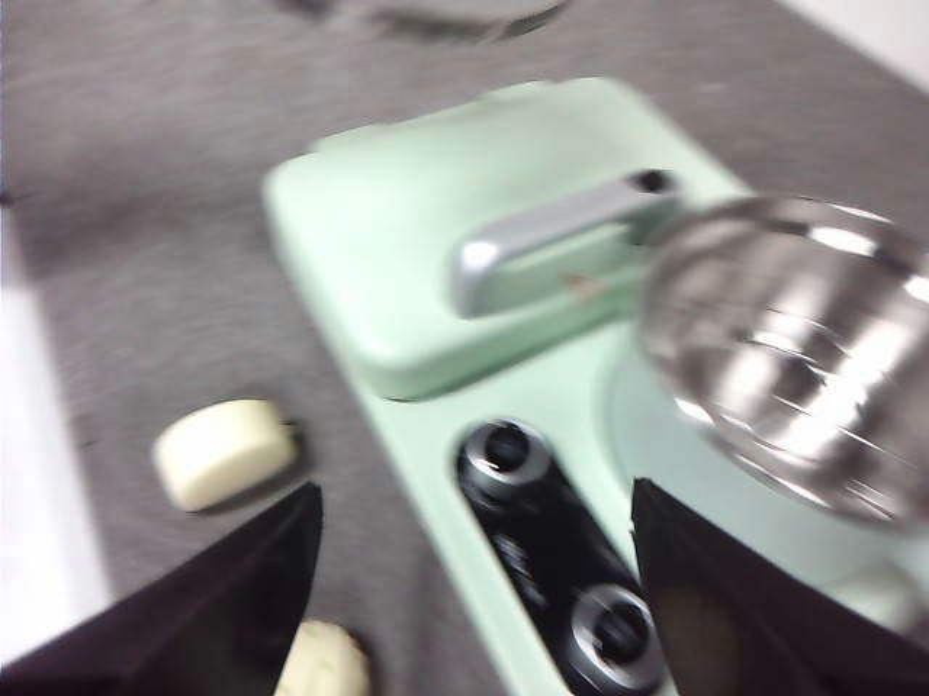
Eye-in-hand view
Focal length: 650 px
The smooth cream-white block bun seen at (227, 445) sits 9.5 in from the gripper's fingertips.
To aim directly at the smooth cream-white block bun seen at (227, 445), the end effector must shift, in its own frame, down.
